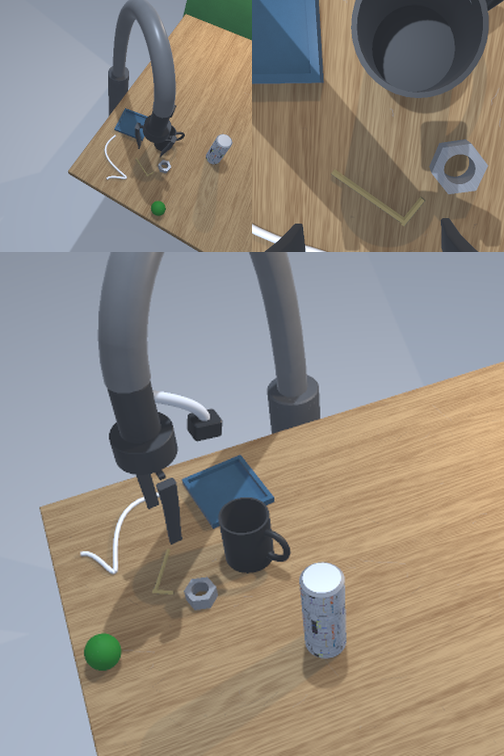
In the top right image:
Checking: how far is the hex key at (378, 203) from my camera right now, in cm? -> Around 24.2 cm
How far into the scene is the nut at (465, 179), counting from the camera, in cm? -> Around 22.5 cm
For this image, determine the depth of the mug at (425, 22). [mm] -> Around 222 mm
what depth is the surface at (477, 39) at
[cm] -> Around 15.4 cm
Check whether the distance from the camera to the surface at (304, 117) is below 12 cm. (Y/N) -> N
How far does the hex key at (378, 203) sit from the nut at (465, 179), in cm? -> Around 7.7 cm
